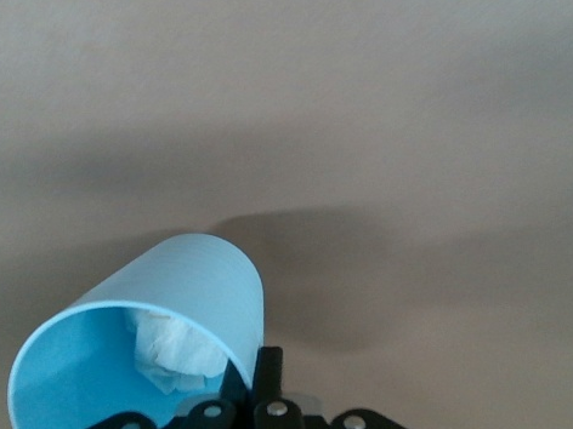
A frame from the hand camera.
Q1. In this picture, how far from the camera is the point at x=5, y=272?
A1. 0.234 meters

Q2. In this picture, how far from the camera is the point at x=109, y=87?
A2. 0.201 meters

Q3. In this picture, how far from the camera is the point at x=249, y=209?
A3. 0.214 meters

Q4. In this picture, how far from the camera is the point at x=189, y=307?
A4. 0.141 meters

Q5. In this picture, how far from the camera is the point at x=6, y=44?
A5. 0.197 meters

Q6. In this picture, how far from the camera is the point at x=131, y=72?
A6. 0.198 meters

